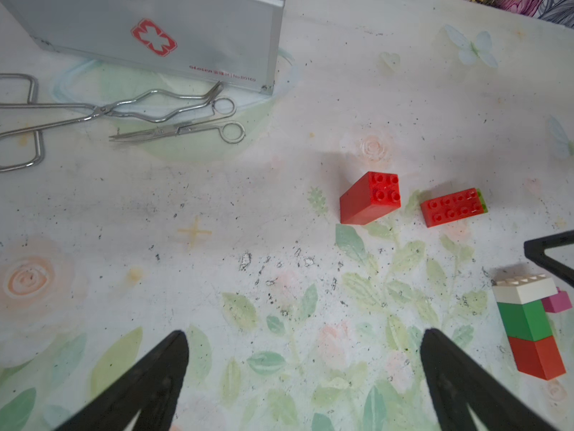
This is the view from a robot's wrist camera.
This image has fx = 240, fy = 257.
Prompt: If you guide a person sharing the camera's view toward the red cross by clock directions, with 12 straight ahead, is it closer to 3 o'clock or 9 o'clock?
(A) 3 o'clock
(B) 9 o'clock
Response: B

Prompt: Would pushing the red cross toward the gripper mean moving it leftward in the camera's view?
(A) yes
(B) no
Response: B

